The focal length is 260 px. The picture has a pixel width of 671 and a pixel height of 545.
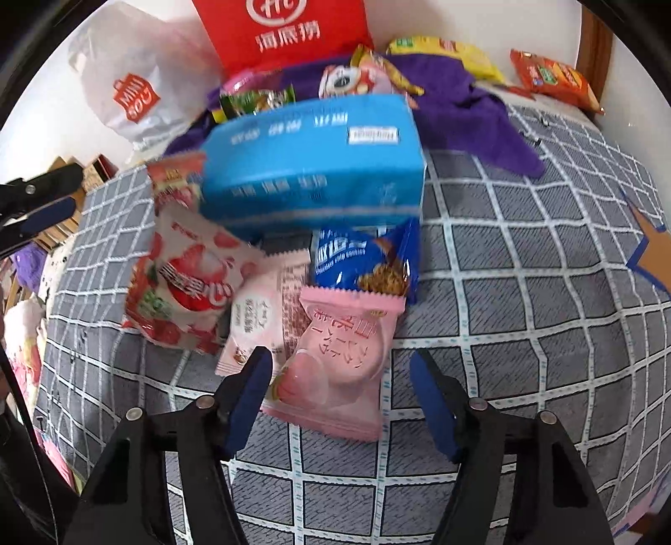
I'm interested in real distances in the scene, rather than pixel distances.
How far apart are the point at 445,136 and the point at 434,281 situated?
5.00 inches

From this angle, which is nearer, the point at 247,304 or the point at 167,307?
the point at 167,307

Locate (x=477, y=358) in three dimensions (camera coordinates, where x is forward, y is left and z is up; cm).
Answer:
(11.5, -7.0, -3.8)

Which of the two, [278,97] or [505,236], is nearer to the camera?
[505,236]

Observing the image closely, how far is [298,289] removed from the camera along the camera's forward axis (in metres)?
0.14

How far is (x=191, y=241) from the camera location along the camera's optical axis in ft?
0.38

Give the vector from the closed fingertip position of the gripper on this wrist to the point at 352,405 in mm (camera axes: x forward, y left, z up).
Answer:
(-28, -4, -14)

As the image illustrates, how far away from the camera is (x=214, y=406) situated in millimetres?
69

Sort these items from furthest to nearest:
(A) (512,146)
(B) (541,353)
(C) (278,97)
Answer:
1. (C) (278,97)
2. (A) (512,146)
3. (B) (541,353)

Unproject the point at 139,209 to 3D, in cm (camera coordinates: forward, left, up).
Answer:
(23.3, 24.6, 9.2)

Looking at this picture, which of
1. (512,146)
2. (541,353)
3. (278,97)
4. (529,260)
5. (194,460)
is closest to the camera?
(194,460)

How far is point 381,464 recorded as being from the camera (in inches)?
4.02

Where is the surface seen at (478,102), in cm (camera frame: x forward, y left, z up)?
(16.7, -12.6, 16.8)

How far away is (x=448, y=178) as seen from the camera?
170 mm

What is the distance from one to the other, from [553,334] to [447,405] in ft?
0.32

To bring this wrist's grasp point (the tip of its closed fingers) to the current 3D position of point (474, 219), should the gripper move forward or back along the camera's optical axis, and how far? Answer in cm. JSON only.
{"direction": "forward", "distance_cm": 2.3}

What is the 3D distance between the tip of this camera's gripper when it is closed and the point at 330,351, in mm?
21

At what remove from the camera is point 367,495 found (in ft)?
0.32

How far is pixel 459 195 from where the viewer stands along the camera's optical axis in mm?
162

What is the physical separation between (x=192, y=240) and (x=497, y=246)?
0.18 m

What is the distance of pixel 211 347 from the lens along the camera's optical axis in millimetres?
137

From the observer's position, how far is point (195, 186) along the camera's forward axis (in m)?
0.12

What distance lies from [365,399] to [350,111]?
0.513ft

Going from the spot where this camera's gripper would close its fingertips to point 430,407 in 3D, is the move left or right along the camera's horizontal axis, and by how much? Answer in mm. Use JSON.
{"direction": "right", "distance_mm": 31}

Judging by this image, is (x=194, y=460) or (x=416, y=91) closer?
(x=194, y=460)

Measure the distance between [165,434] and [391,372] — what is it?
10.2cm

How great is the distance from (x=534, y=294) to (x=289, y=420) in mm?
150
